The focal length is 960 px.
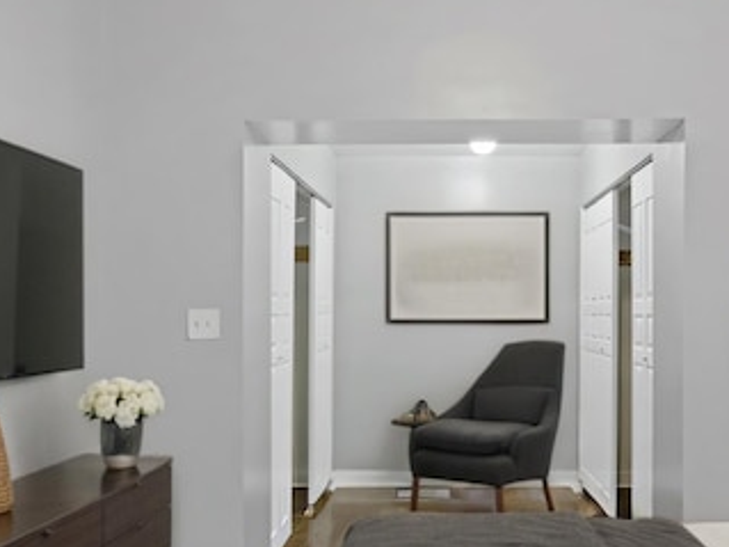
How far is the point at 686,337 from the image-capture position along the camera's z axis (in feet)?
12.9

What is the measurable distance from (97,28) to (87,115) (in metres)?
0.41

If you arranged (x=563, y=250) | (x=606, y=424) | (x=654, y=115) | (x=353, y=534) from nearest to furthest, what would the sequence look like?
(x=353, y=534) → (x=654, y=115) → (x=606, y=424) → (x=563, y=250)

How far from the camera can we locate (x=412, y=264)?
7.01 metres

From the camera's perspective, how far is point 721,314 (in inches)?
155

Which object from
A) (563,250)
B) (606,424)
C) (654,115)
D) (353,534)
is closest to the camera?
(353,534)

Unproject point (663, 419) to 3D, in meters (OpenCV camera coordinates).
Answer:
(1.38, 0.67, 4.28)

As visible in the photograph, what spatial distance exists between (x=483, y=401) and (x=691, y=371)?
104 inches

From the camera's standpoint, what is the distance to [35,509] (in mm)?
2826

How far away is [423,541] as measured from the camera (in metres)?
2.94

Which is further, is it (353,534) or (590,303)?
(590,303)

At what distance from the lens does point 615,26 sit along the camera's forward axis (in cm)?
400

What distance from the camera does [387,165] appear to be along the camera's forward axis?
7.07 metres

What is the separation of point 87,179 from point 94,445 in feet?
3.58

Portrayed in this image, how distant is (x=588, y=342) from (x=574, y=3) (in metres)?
3.05

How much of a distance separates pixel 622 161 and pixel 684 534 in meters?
2.95

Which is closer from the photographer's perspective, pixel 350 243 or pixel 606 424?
pixel 606 424

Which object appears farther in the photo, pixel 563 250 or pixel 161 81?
pixel 563 250

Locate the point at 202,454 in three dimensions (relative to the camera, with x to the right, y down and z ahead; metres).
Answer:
(-0.68, 0.77, 4.12)

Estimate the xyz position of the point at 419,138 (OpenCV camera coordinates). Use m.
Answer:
(0.25, -0.59, 4.23)

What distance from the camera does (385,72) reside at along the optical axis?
4.09m

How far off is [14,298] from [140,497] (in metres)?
0.80

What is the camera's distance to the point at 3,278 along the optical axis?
3.13 meters
